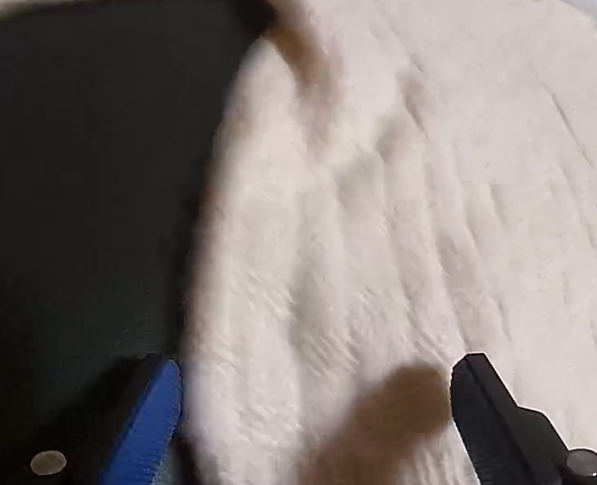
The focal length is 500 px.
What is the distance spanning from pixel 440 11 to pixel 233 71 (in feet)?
0.556

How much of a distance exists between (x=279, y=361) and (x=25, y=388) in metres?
0.069

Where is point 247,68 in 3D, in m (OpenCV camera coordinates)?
(-0.023, -0.076, 0.211)

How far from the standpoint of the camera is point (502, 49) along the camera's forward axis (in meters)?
0.299

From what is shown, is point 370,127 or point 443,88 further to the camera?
point 443,88

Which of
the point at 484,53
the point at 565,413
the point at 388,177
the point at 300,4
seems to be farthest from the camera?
the point at 484,53

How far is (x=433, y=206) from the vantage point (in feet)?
0.599

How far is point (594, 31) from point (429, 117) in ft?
1.166

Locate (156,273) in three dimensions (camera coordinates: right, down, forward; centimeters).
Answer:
(-4.2, 0.9, 14.4)

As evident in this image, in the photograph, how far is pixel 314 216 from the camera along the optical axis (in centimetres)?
16.7

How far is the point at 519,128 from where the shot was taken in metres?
0.241

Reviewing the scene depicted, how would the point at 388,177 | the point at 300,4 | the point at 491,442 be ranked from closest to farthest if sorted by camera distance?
1. the point at 491,442
2. the point at 388,177
3. the point at 300,4

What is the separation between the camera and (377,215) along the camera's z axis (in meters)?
0.173

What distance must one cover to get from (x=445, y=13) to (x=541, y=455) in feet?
0.976

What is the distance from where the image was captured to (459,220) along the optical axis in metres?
0.183

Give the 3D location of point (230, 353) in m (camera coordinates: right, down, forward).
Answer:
(-0.018, 0.030, 0.132)

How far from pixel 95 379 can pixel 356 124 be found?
0.435 ft

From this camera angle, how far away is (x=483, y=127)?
0.744ft

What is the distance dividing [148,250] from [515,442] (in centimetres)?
11.3

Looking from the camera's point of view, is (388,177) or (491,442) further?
(388,177)

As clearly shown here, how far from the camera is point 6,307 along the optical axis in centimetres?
12.3

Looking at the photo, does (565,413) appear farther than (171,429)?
Yes

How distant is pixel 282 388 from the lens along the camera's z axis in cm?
13.0
